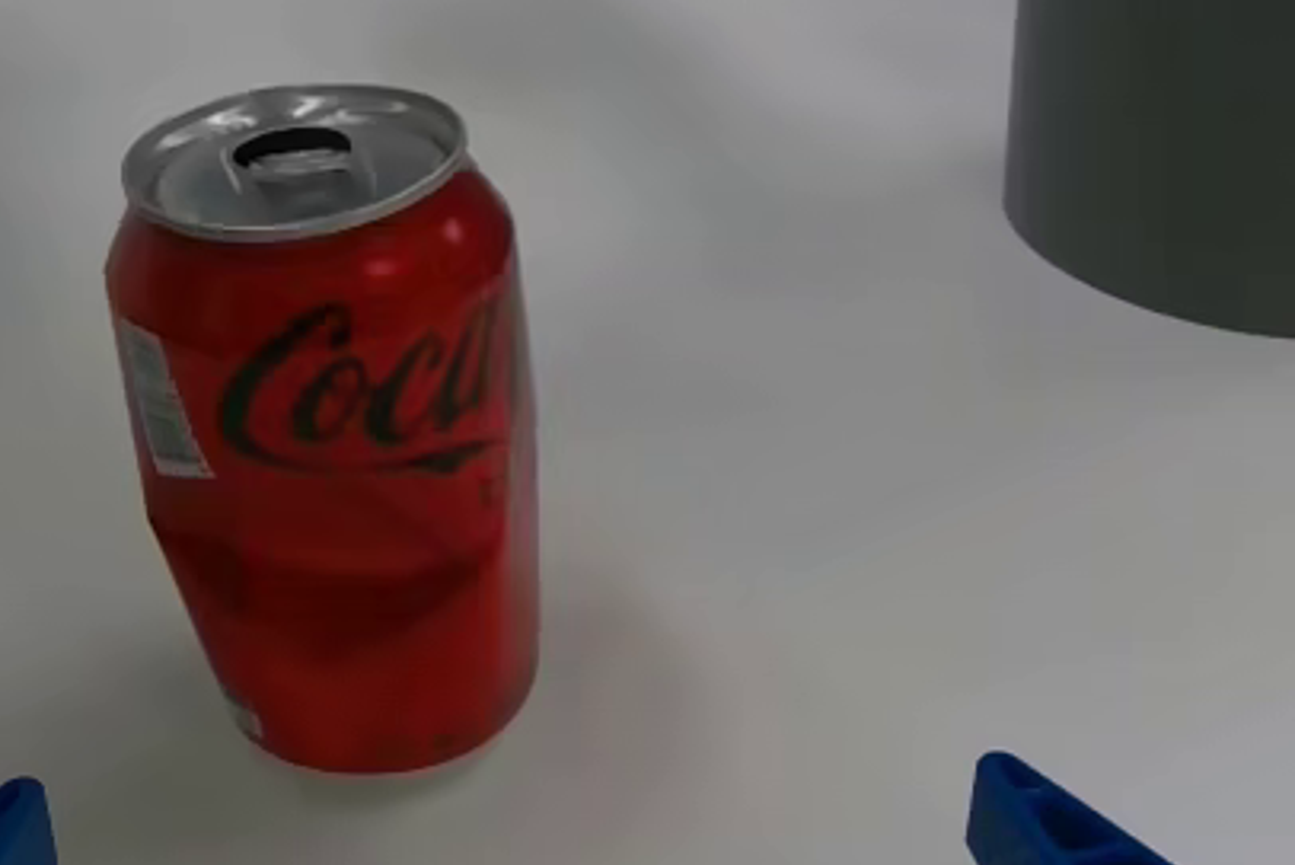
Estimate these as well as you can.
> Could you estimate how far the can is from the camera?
0.183 m
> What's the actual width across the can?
0.067 m
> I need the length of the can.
0.126 m
